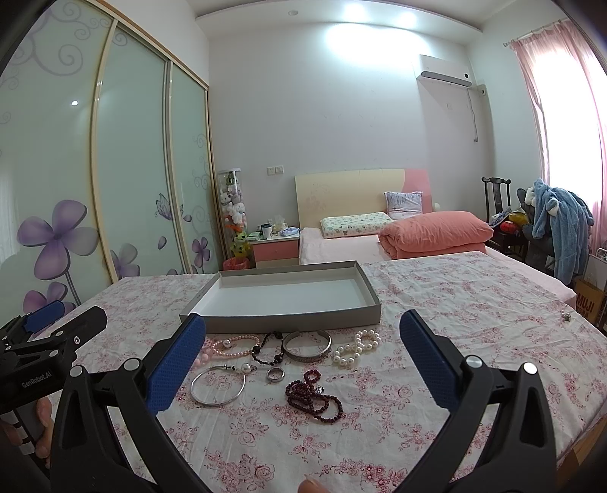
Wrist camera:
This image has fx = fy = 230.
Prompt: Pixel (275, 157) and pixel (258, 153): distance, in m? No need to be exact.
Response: 0.18

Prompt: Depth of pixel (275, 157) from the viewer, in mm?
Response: 2318

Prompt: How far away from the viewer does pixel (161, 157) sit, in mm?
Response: 1412

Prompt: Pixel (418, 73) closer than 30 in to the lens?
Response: nope

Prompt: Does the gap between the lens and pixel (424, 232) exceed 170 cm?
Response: nope

